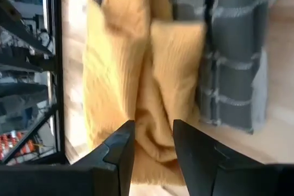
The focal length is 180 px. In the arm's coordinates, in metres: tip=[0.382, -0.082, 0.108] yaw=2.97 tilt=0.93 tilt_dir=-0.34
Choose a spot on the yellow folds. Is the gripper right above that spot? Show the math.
Yellow folds: at (127, 71)
Going straight down, the gripper lands at: (211, 111)
Gap right in the image ≈ -0.042 m
Gap up in the image ≈ 0.032 m
Image right, in the arm's axes = (cos(yaw), sin(yaw)) = (cos(2.97), sin(2.97)) = (-0.985, 0.171)
Image up, in the arm's axes = (-sin(yaw), cos(yaw)) = (-0.171, -0.985)
Move = gap right × image right + gap up × image up = -0.042 × (-0.985, 0.171) + 0.032 × (-0.171, -0.985) = (0.036, -0.039) m
New position = tip + move = (0.382, -0.082) + (0.036, -0.039) = (0.418, -0.121) m
Length of the move = √(0.036² + (-0.039)²) = 0.053 m
Lined up (within 0.02 m)? 0.053 ≥ 0.02, so no
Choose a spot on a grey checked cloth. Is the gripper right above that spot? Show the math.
Grey checked cloth: at (232, 65)
Going straight down, the gripper lands at: (211, 111)
Gap right in the image ≈ 0.016 m
Gap up in the image ≈ 0.038 m
Image right, in the arm's axes = (cos(yaw), sin(yaw)) = (cos(2.97), sin(2.97)) = (-0.985, 0.171)
Image up, in the arm's axes = (-sin(yaw), cos(yaw)) = (-0.171, -0.985)
Move = gap right × image right + gap up × image up = 0.016 × (-0.985, 0.171) + 0.038 × (-0.171, -0.985) = (-0.022, -0.035) m
New position = tip + move = (0.382, -0.082) + (-0.022, -0.035) = (0.360, -0.117) m
Length of the move = √((-0.022)² + (-0.035)²) = 0.041 m
Lined up (within 0.02 m)? 0.041 ≥ 0.02, so no
